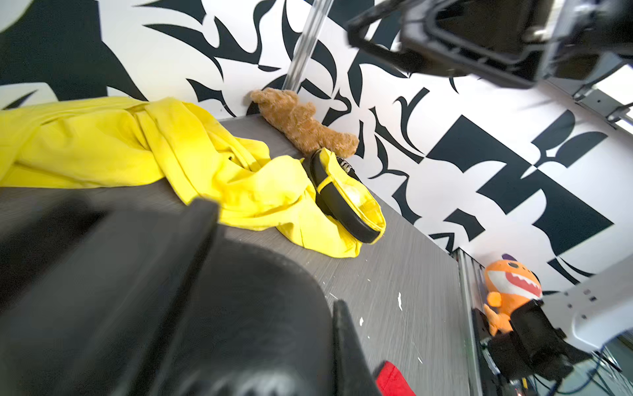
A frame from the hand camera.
**What's the camera depth reading for point x=531, y=30 in metres?**
0.114 m

**Is point x=168, y=122 more distant from the camera than 0.1 m?**
Yes

**How far does the camera sit from point x=393, y=296 in metres?**
0.439 m

**Can you tell me whether point x=225, y=150 or point x=521, y=240 is closer to the camera?**
Point x=225, y=150

**Given point x=279, y=162 and point x=317, y=304, return the one farther from the camera.**
Point x=279, y=162

**Give an estimate of the distance between point x=317, y=304 and point x=393, y=296. Use metres.**
0.432 m

**What's the as-the-crow-flies distance from point x=521, y=240 to point x=168, y=122 in metres?**
0.875 m

